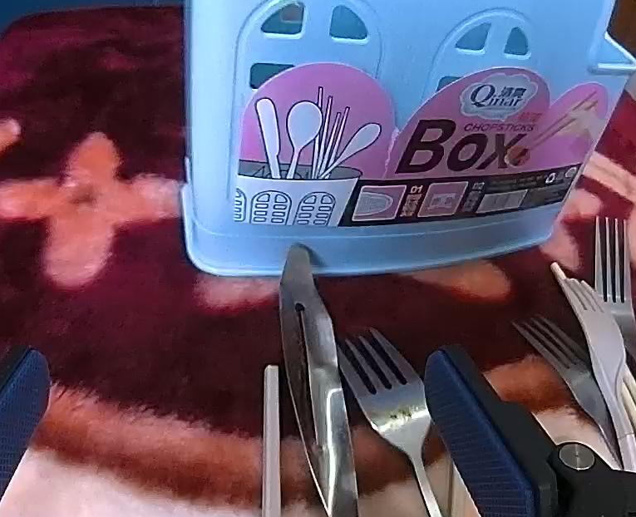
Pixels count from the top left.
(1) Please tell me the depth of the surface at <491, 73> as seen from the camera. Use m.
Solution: ~0.155m
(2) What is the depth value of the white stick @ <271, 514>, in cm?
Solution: ~13.8cm
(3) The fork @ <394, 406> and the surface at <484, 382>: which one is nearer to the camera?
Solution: the surface at <484, 382>
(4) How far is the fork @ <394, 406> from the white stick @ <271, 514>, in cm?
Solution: ~5.3cm
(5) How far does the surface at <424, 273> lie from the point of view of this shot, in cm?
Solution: ~22.2cm
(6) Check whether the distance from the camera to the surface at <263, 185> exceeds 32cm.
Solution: no
